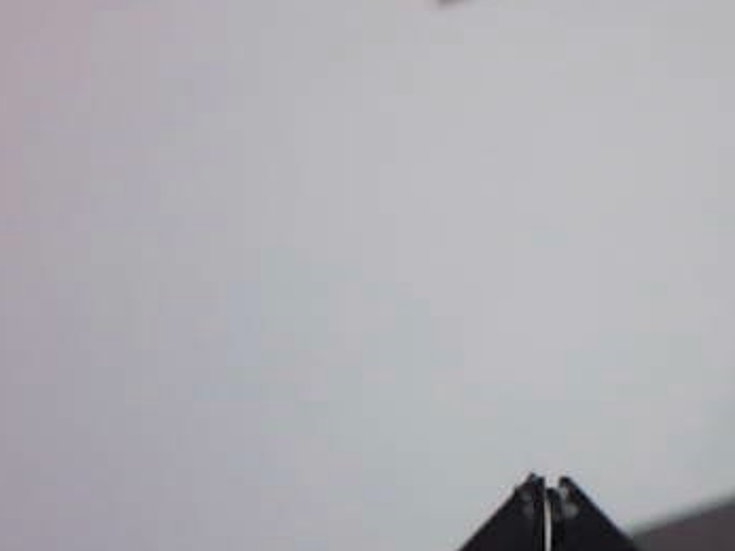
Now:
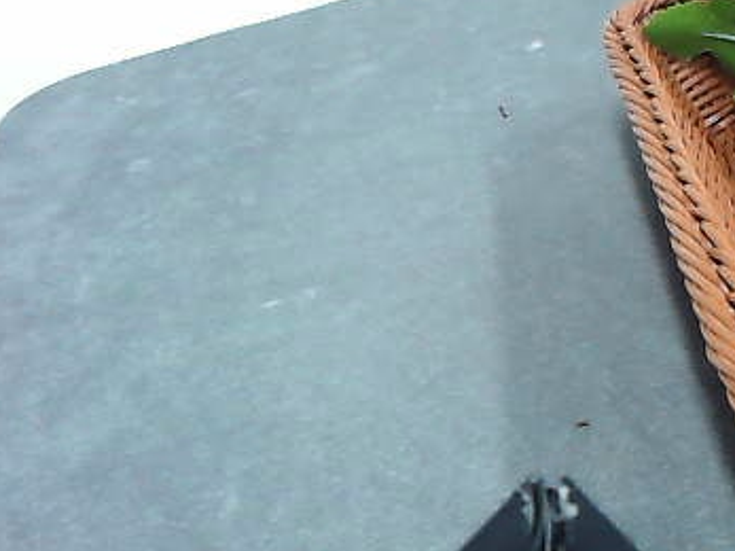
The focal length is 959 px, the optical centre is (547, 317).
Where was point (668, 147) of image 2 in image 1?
out of view
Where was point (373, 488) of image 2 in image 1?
out of view
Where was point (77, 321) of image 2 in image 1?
out of view
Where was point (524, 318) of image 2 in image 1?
out of view
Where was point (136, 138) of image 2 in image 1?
out of view
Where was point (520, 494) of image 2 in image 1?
on the gripper
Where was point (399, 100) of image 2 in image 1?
out of view
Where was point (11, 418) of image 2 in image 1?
out of view
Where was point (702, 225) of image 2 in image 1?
out of view
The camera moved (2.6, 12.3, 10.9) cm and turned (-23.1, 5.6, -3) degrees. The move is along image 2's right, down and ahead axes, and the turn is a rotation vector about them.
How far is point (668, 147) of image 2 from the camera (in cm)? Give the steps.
Match in image 1: out of view, so can't triangulate
Estimated depth ≈ 29.9 cm
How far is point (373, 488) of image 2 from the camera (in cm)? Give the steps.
Match in image 1: out of view, so can't triangulate
Estimated depth ≈ 29.7 cm
